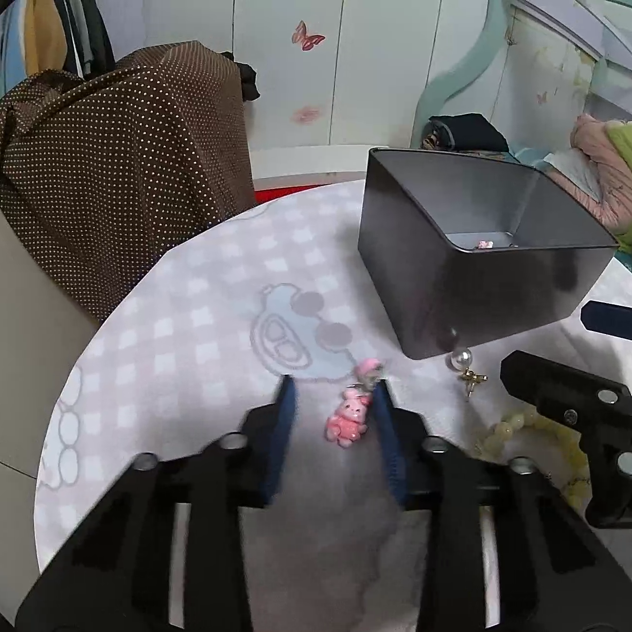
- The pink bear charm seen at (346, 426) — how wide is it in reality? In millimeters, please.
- 15mm
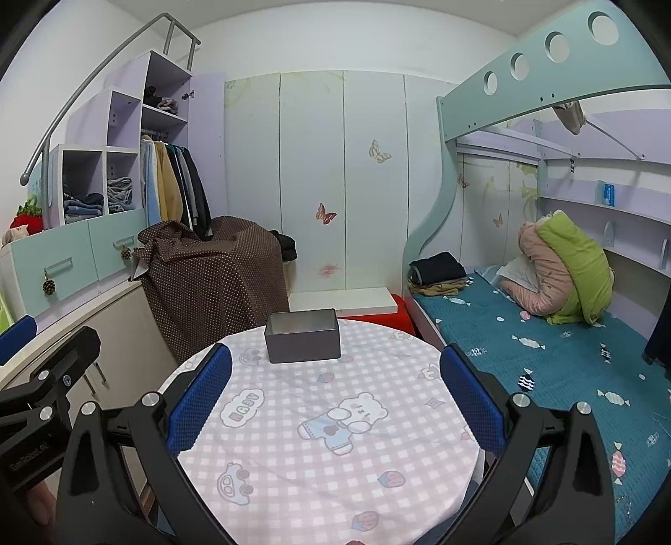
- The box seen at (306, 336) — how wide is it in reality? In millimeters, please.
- 139mm
